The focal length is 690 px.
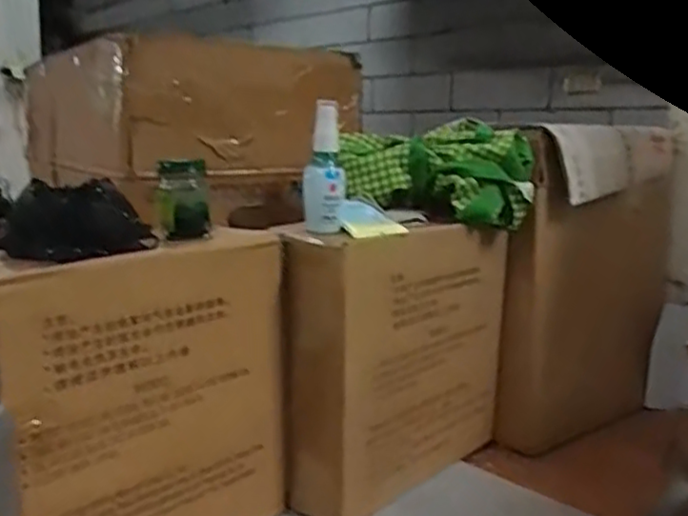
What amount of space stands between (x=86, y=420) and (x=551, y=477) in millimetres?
555

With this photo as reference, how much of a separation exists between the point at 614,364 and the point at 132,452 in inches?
24.70

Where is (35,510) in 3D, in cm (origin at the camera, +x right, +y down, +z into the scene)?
(-21.7, 17.8, 48.8)

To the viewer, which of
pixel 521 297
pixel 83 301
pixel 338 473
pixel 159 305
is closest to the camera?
pixel 83 301

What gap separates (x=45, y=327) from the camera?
1.573 feet

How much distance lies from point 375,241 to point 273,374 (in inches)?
6.17

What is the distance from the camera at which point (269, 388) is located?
0.642 meters

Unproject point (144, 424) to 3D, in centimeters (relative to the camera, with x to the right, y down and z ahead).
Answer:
(-15.8, 13.2, 55.0)

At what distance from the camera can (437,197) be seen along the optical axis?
2.473 feet

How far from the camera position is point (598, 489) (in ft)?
2.631

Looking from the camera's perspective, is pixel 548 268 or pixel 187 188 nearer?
pixel 187 188

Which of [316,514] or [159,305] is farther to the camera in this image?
[316,514]

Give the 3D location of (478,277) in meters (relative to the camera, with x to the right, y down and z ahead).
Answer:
(0.149, 0.022, 0.769)

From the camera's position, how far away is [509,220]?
742 millimetres

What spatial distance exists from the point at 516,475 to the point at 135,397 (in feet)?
1.584

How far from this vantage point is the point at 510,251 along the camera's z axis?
31.39 inches

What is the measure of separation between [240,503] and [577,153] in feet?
1.698

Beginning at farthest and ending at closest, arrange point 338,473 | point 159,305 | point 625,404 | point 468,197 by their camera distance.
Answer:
point 625,404
point 468,197
point 338,473
point 159,305

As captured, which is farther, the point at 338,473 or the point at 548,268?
the point at 548,268

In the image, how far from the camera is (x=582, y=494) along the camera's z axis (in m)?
0.805

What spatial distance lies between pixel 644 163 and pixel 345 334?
1.704ft

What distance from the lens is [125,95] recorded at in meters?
0.762

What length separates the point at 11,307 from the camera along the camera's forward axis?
451mm
